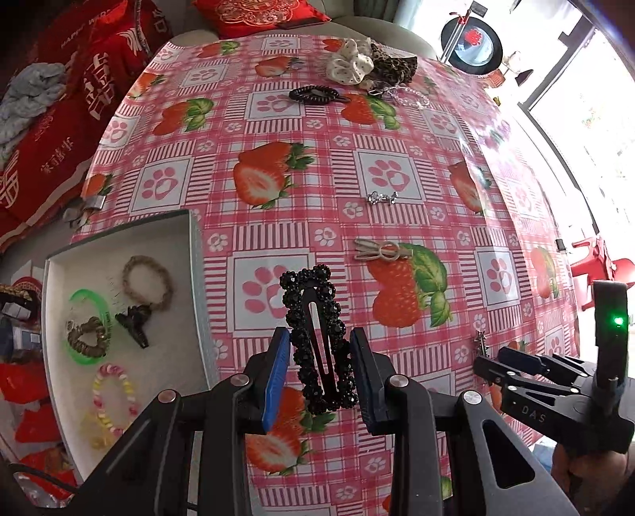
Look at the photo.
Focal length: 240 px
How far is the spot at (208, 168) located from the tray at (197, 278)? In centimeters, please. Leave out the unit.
12.9
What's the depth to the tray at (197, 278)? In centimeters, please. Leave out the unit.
17.2
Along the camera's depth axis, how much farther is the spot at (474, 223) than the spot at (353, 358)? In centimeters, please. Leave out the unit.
15.0
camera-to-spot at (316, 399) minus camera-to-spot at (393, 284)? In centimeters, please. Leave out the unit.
-10.5
